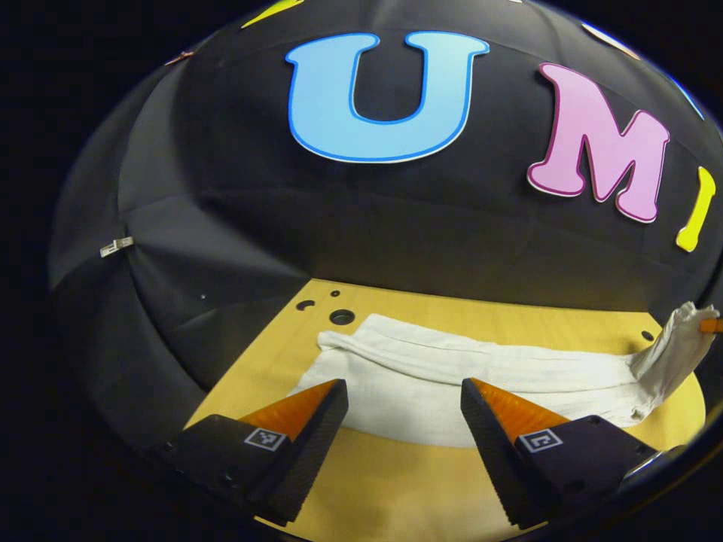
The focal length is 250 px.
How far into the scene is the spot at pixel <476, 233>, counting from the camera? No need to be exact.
395 mm
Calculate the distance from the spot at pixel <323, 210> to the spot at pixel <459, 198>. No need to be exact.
252 mm
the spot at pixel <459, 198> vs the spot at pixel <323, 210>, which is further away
the spot at pixel <323, 210>
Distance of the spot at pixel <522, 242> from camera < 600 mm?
yes
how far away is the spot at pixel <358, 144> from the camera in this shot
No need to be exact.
334 mm
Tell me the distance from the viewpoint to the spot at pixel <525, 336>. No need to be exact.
406 mm
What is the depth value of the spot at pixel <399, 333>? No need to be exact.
454 mm
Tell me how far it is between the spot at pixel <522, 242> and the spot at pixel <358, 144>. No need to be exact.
354 mm
